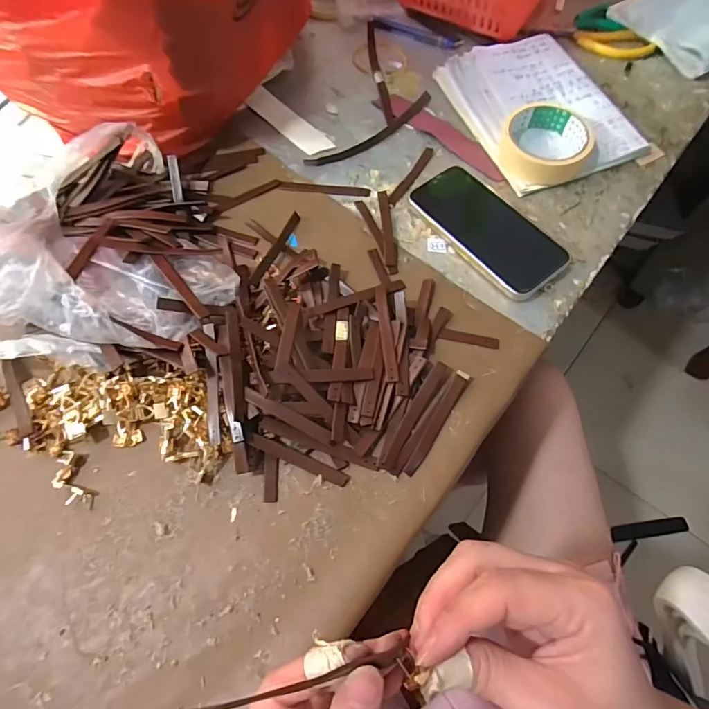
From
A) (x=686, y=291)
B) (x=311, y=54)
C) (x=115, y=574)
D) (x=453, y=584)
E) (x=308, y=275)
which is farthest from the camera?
(x=686, y=291)

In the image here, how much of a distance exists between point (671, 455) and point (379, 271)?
1.054 metres

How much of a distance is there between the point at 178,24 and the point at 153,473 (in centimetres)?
38.0

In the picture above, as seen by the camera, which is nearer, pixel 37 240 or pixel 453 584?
pixel 453 584

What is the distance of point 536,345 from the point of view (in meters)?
0.382

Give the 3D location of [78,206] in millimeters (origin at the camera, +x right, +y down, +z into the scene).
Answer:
(-254, -136, 407)

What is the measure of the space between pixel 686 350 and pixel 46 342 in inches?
53.90

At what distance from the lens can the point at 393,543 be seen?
32.0 centimetres

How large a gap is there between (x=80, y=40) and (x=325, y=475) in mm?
428

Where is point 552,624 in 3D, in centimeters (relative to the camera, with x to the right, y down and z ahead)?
(8.3, 11.4, 18.6)

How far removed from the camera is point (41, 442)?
347 mm

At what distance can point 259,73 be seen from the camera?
48.9 cm

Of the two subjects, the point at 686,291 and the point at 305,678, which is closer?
the point at 305,678

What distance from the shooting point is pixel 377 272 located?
41.7cm

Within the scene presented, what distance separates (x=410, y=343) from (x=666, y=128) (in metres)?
0.417

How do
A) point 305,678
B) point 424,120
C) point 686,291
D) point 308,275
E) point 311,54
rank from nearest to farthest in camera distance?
1. point 305,678
2. point 308,275
3. point 424,120
4. point 311,54
5. point 686,291

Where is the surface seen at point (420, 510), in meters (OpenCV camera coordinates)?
(0.049, 0.115, 0.326)

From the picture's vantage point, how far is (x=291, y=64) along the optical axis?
55.3 cm

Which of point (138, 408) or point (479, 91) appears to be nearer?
point (138, 408)

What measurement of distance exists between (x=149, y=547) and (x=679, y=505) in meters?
1.187

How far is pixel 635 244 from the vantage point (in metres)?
1.304

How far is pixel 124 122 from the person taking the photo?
0.416 m

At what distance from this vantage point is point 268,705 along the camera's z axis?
7.48 inches
